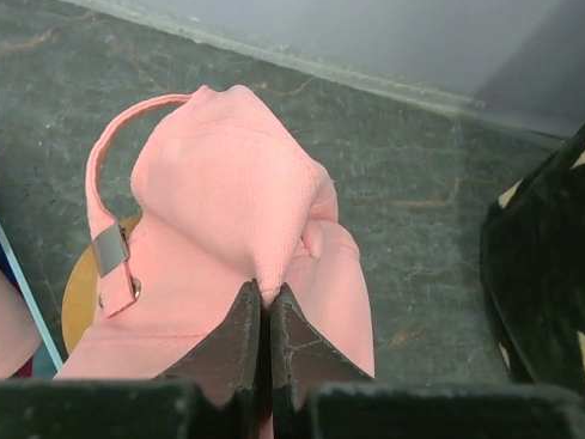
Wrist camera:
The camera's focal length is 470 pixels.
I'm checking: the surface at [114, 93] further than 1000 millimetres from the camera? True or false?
false
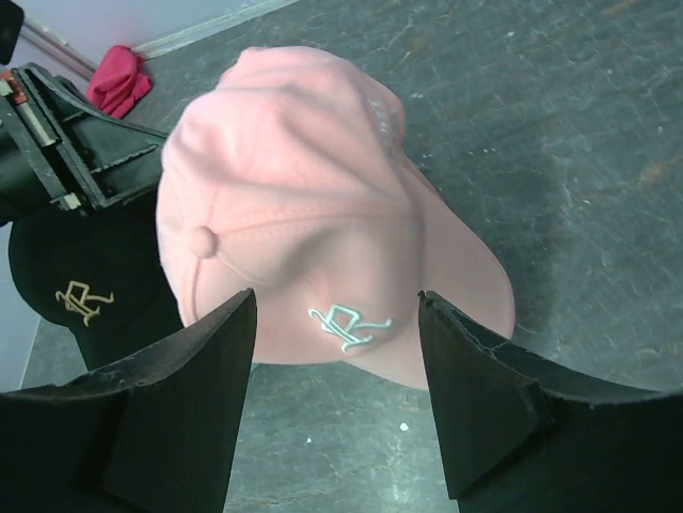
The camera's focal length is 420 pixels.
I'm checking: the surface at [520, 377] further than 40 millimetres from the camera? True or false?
true
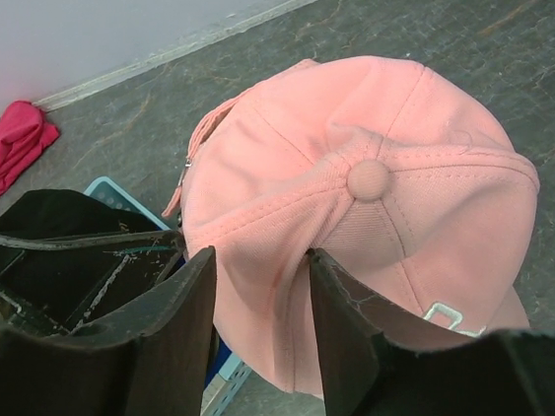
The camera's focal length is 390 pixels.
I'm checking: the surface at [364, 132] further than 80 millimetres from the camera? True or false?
true
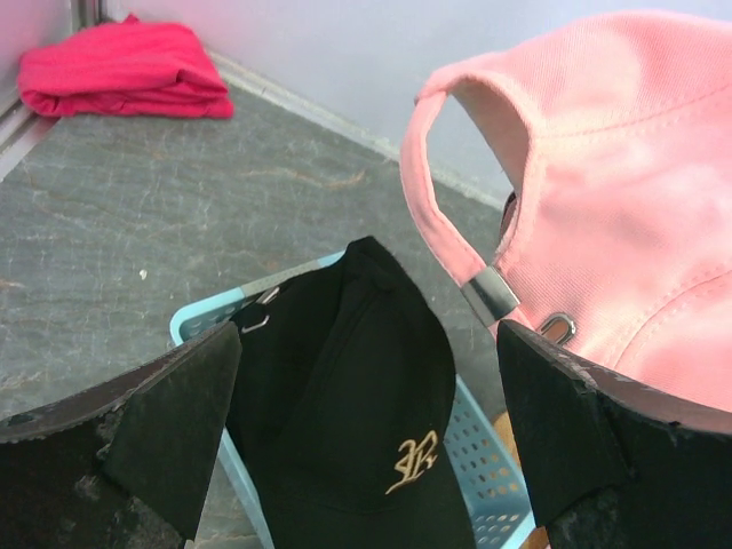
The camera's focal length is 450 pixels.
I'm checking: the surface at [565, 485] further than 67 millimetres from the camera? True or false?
true
